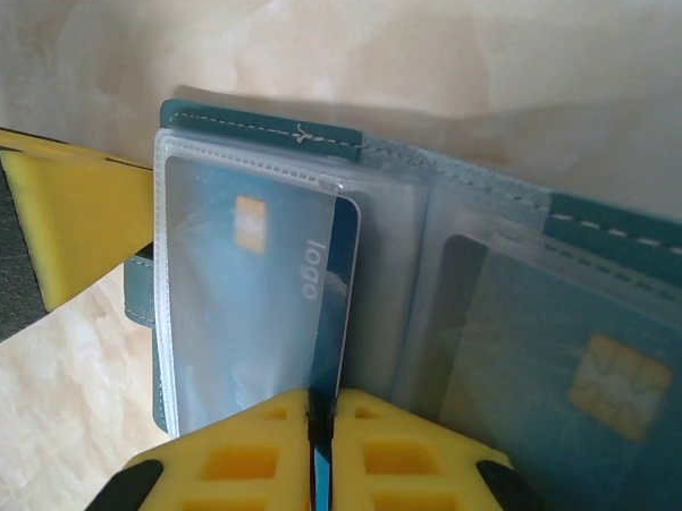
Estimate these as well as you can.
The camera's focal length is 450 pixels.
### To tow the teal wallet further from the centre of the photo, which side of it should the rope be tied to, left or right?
right

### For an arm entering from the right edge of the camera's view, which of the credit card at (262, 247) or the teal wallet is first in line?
the teal wallet

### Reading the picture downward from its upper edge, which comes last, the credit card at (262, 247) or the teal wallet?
the teal wallet

